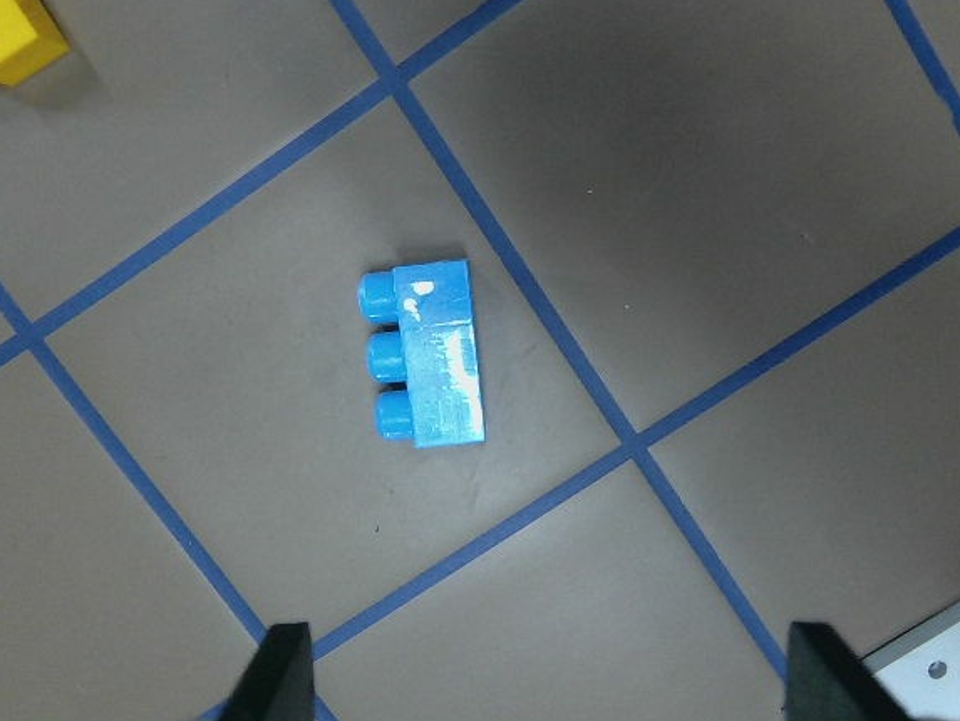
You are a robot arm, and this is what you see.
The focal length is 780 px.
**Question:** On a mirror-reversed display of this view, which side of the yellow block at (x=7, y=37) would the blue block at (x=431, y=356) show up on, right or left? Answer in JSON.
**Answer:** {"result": "left"}

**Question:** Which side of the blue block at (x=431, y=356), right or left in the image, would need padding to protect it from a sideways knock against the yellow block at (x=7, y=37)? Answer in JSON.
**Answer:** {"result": "left"}

